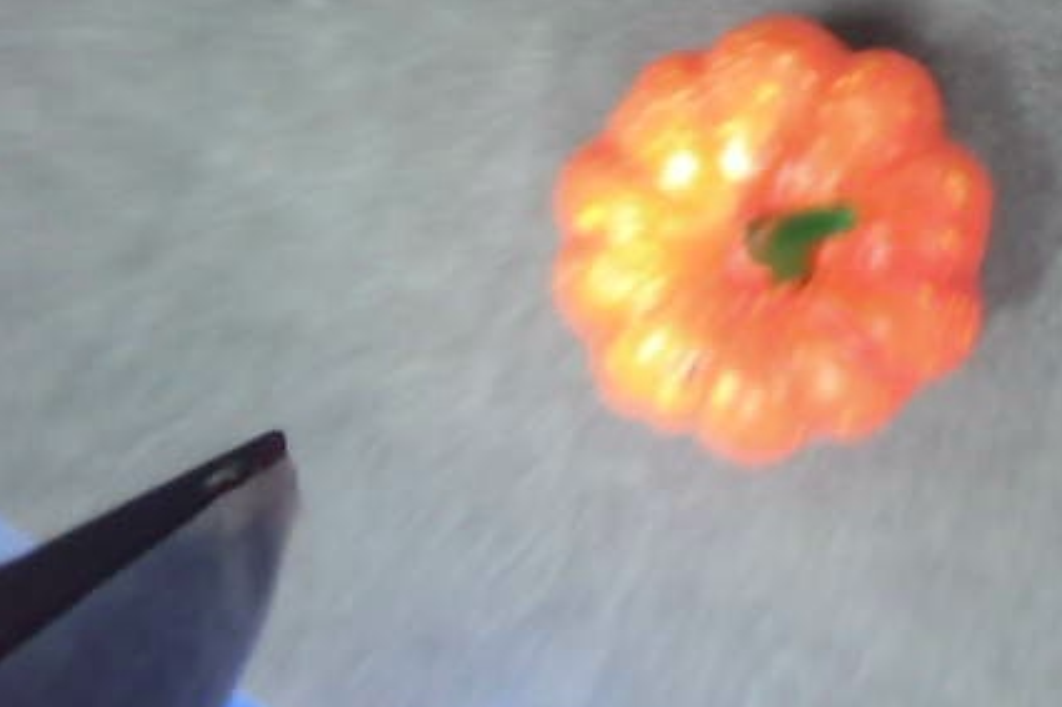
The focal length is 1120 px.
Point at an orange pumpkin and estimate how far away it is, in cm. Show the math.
Position in the image: (775, 213)
Edges: (678, 56), (869, 430)
Span in pixels = √((869 − 678)² + (430 − 56)²) = 420 px
Actual span ≈ 7.7 cm
Distance from the camera = focal length × actual span ÷ span in pixels = 1120 × 7.7 ÷ 420 = 20.5 cm
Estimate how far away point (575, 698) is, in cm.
25.7
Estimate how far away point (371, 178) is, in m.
0.27
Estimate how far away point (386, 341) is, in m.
0.27
